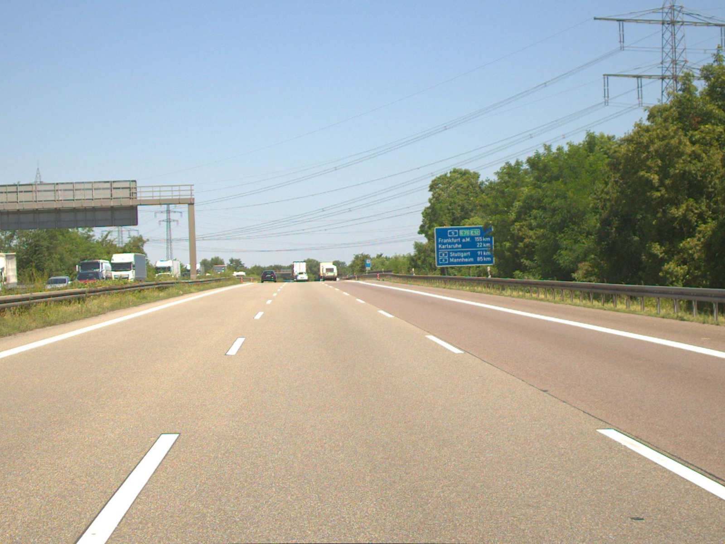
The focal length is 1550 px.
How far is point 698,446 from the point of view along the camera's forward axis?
12.6 metres

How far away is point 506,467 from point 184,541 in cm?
346

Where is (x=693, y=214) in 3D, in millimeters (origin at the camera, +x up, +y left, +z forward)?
(2095, -12135, 57152)

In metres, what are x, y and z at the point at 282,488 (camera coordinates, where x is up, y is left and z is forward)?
(-1.44, 0.54, 10.45)

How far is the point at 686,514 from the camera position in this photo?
30.1ft

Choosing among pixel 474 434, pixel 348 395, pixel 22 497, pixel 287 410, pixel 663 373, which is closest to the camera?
pixel 22 497

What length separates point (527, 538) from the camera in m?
8.52

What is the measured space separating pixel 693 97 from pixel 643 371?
40518 millimetres

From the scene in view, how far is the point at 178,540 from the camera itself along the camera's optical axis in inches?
335

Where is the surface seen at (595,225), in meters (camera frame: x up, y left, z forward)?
(2.31, -11.84, 79.05)

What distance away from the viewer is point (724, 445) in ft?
41.3

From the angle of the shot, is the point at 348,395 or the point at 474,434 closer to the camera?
the point at 474,434

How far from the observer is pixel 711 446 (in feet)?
41.1

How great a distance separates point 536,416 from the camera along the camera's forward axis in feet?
50.2

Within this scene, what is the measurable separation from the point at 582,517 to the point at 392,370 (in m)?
12.6

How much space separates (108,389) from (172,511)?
955 cm

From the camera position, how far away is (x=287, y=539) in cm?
847

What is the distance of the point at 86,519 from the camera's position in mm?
9078

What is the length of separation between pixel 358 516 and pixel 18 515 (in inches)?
80.5

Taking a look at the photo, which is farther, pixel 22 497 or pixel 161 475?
pixel 161 475

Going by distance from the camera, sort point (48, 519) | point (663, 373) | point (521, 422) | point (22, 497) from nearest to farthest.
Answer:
point (48, 519)
point (22, 497)
point (521, 422)
point (663, 373)

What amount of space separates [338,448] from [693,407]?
482cm

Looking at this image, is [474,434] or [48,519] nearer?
[48,519]
